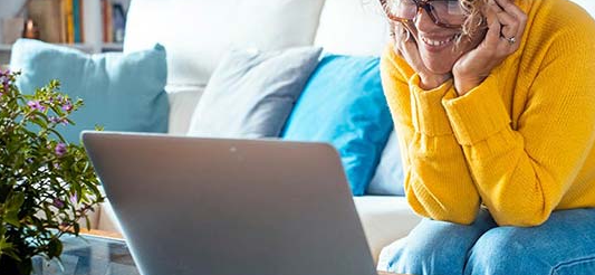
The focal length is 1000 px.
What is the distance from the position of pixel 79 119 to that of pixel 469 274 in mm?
1640

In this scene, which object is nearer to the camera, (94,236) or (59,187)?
(59,187)

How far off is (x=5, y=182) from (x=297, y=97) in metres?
1.62

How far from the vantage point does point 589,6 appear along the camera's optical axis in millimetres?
2057

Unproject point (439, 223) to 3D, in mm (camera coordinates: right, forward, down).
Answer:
(214, 1499, 129)

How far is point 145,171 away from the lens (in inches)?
38.5

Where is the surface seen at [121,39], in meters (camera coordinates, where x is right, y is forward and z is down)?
(-0.80, 4.58, -0.44)

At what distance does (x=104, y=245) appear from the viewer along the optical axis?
57.1 inches

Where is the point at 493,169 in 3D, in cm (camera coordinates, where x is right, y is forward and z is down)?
(27, 137, 4)

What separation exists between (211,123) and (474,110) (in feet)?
4.53

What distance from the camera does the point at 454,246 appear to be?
55.9 inches

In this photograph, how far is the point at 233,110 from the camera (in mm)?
2618

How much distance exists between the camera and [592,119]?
4.51 feet

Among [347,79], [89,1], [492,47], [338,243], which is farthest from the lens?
[89,1]

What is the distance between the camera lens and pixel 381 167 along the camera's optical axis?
7.60ft

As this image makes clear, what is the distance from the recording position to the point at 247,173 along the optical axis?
35.0 inches

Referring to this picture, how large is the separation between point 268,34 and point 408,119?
4.52 ft

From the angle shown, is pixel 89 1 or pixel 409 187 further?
pixel 89 1

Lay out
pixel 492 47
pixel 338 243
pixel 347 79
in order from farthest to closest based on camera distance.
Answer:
pixel 347 79, pixel 492 47, pixel 338 243

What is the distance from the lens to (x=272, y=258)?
0.94 m

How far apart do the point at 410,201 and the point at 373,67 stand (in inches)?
35.2

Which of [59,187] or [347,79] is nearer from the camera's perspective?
[59,187]

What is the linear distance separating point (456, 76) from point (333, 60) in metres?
1.15
